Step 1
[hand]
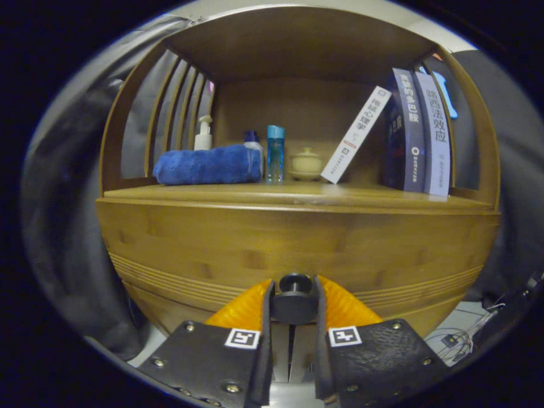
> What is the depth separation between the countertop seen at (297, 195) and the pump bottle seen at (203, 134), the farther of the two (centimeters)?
Approximately 26 centimeters.
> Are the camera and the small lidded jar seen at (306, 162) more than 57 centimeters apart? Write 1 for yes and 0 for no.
0
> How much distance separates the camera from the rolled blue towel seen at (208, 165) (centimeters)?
Approximately 25 centimeters.
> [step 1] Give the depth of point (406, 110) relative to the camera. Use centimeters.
Approximately 20 centimeters.
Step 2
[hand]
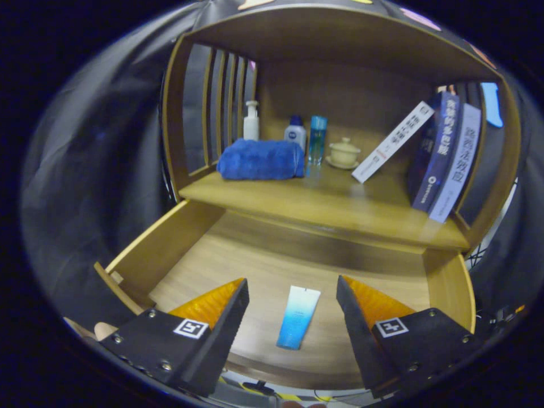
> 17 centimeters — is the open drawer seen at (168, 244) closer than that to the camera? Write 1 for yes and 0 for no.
0
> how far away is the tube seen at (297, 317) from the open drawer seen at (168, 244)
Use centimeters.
Approximately 25 centimeters.
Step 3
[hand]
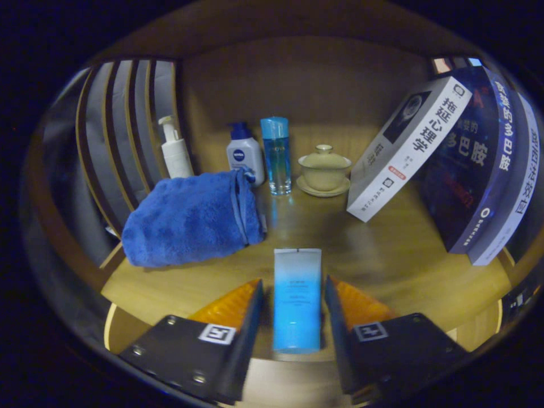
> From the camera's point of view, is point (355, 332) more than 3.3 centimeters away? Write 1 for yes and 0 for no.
1
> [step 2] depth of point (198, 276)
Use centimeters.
Approximately 29 centimeters.
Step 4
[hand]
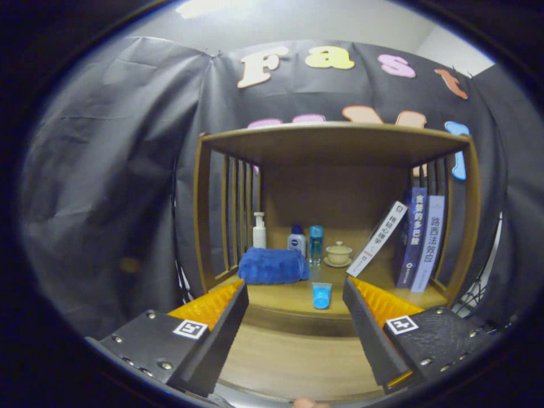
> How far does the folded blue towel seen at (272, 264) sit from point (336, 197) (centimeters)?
Approximately 33 centimeters.
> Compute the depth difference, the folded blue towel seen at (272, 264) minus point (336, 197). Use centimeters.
Approximately -17 centimeters.
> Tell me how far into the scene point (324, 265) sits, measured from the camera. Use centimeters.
Approximately 53 centimeters.
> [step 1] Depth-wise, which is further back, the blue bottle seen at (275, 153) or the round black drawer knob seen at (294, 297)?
The blue bottle.
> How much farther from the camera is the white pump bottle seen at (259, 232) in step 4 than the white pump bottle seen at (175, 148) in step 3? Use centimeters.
30 centimeters.
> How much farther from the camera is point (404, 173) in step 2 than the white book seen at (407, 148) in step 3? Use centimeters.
29 centimeters.
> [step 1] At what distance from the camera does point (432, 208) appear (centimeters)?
Approximately 12 centimeters.
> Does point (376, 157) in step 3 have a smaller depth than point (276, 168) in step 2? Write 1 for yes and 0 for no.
1
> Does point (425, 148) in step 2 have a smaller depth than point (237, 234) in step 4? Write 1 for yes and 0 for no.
1
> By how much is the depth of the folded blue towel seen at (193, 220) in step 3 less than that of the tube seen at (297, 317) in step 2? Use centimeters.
5 centimeters.
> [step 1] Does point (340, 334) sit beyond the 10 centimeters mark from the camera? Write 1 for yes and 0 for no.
0
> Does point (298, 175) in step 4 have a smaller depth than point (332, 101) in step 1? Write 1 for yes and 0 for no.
0
